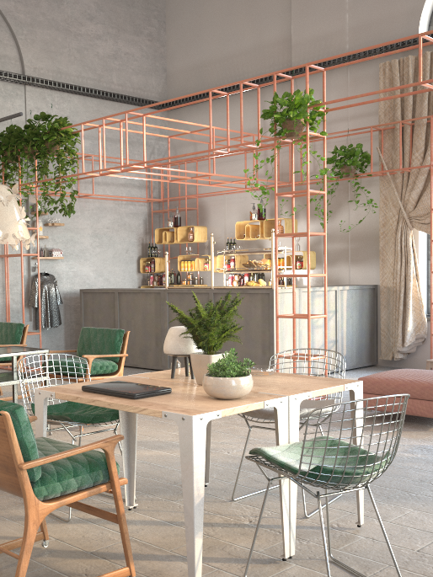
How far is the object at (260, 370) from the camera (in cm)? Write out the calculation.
Endpoints: (249, 373), (276, 371)
Actual size ≈ 16.0 cm
Apparent size = √((276 − 249)² + (373 − 371)²) = 27 px
Focal length ≈ 750 px
Depth = focal length × actual size / apparent size = 750 × 16.0 / 27 = 444.4 cm
